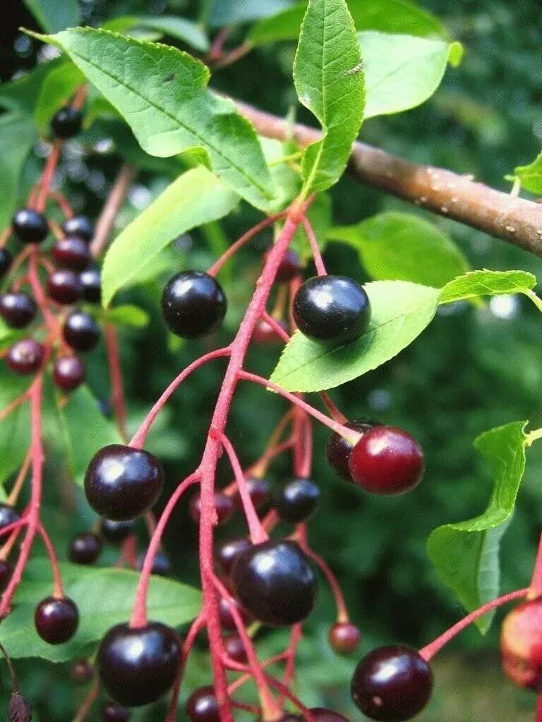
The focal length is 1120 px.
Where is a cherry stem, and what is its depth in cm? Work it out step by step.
Position in the image: (468, 621)
Opposite edges: (420, 654), (528, 589)
Size in pixels = √((528 − 420)² + (654 − 589)²) = 126 px
Physical size ≈ 1.3 cm
Depth = focal length × physical size ÷ size in pixels = 1120 × 1.3 ÷ 126 = 11.6 cm
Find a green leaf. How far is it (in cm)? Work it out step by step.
Position in the image: (171, 106)
Opposite edges: (70, 29), (272, 194)
Size in pixels = √((272 − 70)² + (194 − 29)²) = 261 px
Physical size ≈ 3.1 cm
Depth = focal length × physical size ÷ size in pixels = 1120 × 3.1 ÷ 261 = 13.3 cm
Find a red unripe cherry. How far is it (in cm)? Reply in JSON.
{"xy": [387, 461], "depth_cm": 11.4}
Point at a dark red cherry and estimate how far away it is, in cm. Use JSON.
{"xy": [275, 582], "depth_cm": 10.6}
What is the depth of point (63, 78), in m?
0.180
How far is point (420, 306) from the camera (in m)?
0.127
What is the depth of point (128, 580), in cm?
15.4
